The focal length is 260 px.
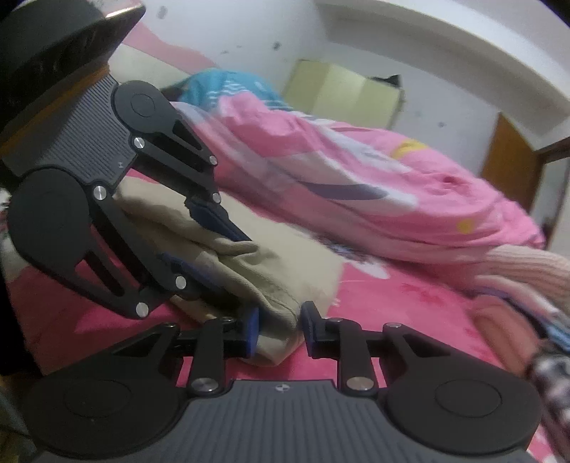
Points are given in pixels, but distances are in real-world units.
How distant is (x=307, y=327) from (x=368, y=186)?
18.63 inches

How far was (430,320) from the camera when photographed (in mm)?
360

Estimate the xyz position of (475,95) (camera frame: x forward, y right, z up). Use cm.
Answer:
(194.1, 207.2, 159.5)

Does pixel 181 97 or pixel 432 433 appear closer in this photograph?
pixel 432 433

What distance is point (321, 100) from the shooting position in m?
2.239

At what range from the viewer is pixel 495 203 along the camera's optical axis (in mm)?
610

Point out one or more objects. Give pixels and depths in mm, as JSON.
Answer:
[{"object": "pale green cabinet", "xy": [342, 93], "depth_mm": 2169}]

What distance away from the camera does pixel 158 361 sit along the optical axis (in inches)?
2.56

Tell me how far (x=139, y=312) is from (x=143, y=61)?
146.7 cm

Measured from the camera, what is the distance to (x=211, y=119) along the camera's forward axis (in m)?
0.636

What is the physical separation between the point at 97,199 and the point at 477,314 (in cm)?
67.5

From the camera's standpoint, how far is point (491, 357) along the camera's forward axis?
310 millimetres

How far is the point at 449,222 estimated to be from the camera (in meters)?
0.551

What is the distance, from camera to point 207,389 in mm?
54

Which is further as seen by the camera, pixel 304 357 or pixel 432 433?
pixel 304 357

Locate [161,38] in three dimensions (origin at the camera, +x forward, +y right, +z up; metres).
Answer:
(1.020, -0.663, 1.129)

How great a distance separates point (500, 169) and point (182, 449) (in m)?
2.822

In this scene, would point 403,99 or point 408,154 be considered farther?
point 403,99
